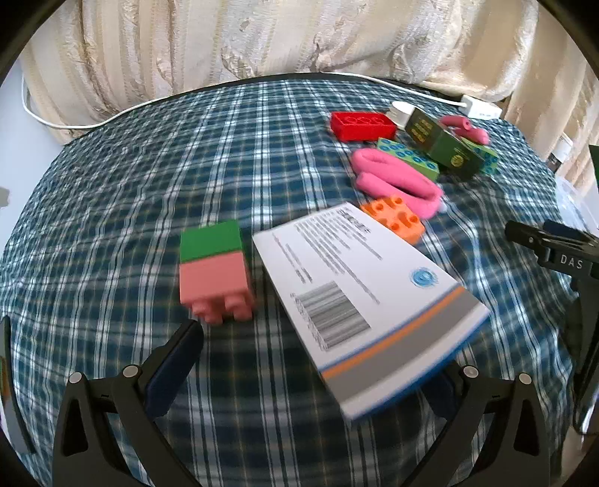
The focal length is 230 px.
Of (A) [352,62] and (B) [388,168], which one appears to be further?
(A) [352,62]

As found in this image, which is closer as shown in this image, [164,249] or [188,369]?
[188,369]

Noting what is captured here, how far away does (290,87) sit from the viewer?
30.9cm

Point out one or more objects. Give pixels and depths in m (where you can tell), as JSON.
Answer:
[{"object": "red block", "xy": [361, 126], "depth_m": 0.193}, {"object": "dark green box", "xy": [441, 144], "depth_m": 0.157}, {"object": "white printed box", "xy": [359, 296]}, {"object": "pink foam roller", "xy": [397, 180], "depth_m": 0.158}, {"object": "orange block", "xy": [394, 217], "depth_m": 0.132}]

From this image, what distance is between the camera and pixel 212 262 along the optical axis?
0.101m

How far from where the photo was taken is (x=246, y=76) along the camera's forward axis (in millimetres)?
348

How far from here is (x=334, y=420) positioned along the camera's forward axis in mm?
90

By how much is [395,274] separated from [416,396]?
0.070 m

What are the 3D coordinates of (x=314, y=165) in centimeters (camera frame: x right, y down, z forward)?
(1.1, -7.4, 18.4)

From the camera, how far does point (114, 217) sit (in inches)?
6.17

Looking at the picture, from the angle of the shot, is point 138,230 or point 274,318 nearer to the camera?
point 274,318

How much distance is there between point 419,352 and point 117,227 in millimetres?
220

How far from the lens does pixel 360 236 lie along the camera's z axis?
112 mm

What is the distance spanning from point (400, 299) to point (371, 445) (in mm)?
77

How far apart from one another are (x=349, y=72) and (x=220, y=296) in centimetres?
48.6

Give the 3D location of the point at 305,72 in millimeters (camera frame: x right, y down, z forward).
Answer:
(10, -360, 355)

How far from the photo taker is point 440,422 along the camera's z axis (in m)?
0.083

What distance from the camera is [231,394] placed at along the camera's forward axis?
0.314 ft
